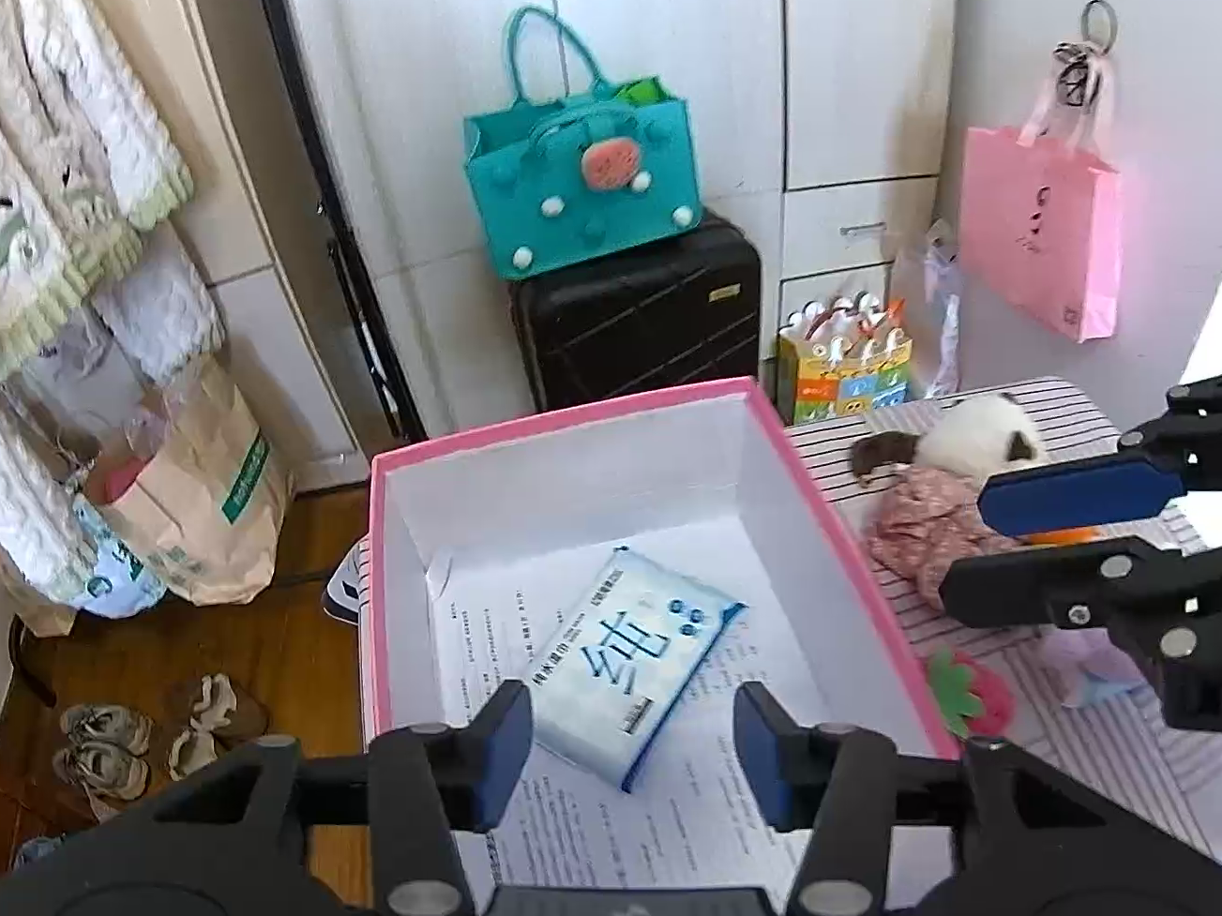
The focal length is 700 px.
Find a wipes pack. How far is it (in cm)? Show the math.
Location: (609, 677)
Opposite edges: (562, 624), (677, 697)
Size in the image = sqrt((677 - 562)^2 + (697 - 624)^2) = 136 px
Actual size: about 7.5 cm
Distance from the camera = focal length * actual size / size in the image = 700 * 7.5 / 136 = 38.6 cm
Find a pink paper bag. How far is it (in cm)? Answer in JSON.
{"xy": [1041, 203], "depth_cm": 81.7}
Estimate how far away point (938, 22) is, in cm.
88.1
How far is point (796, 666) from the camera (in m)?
0.372
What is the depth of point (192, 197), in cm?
87.4
